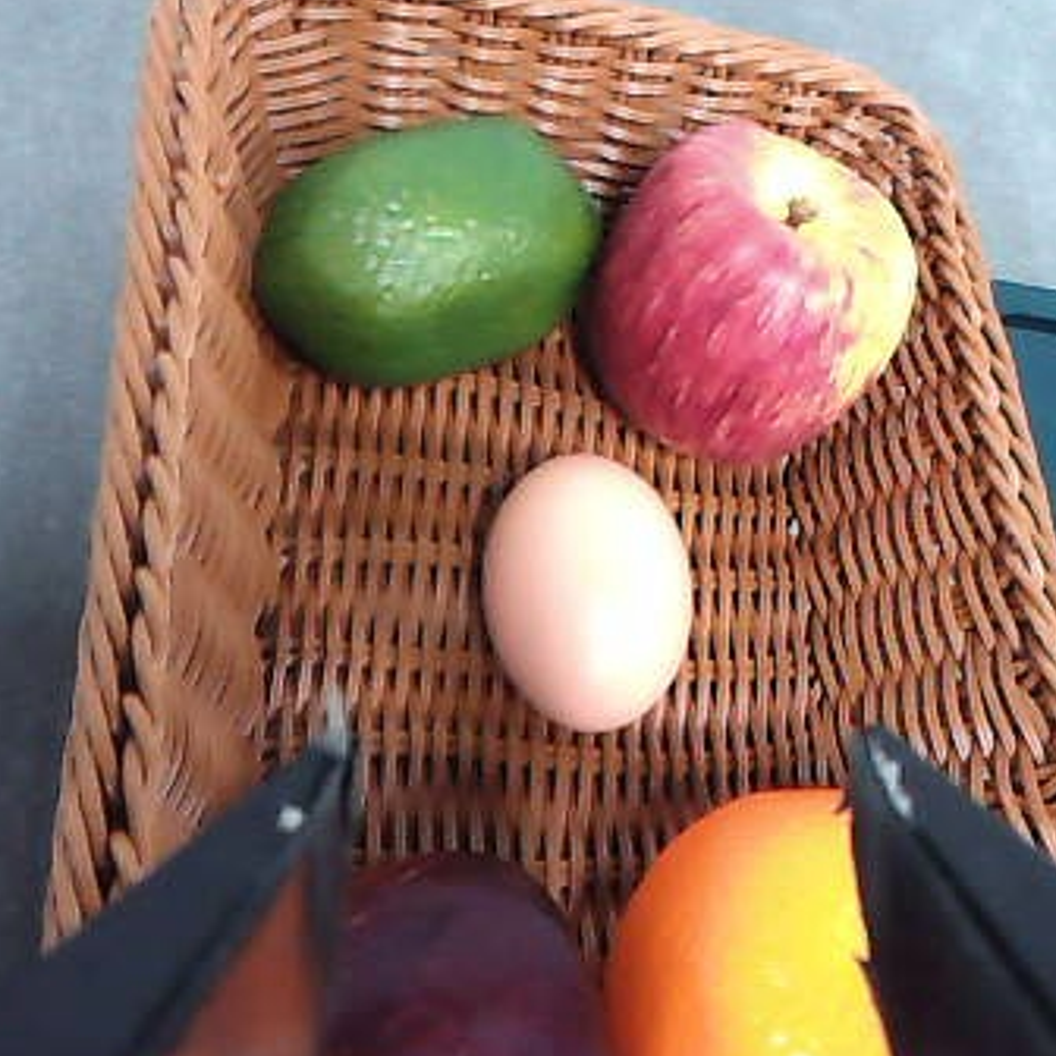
If the arm adds an item to the right end of the row formed by the egg at [586, 586] and the red-yellow apple, which one does it go next to, the red-yellow apple or the egg at [586, 586]?
Options: the red-yellow apple | the egg
the red-yellow apple
In a top-to-bottom list of what's in the photo, would the dark purple fruit at [473, 1045] be placed ahead of the green fruit at [425, 246]?
Options: no | yes
no
Looking from the bottom of the picture upward, is the egg at [586, 586] seen later than the orange at [771, 1019]?
Options: no | yes
yes
If you cut out the orange at [771, 1019] and the green fruit at [425, 246] and pasted them in a row reversing their left-to-right order, which would be leftmost, the green fruit at [425, 246] or the orange at [771, 1019]?
Options: the orange | the green fruit
the orange
Counting objects from the left edge of the photo, would the red-yellow apple be counted before the egg at [586, 586]?
Options: yes | no
no
If I want to set a napkin beside the orange at [771, 1019] on the side facing the green fruit at [425, 246], which side of the orange at [771, 1019] is that in the image, left or right?
Options: left | right
left
